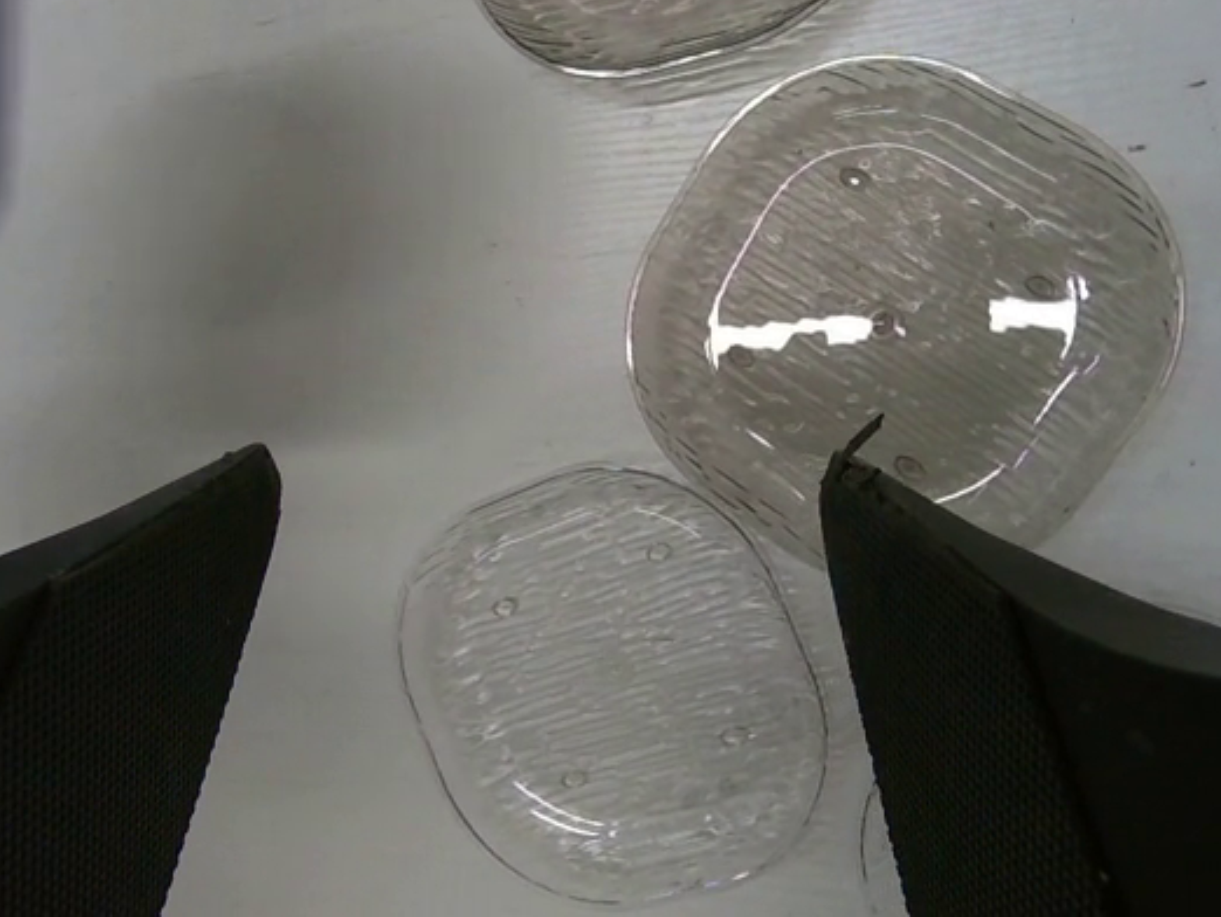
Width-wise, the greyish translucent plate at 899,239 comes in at 6.0 in.
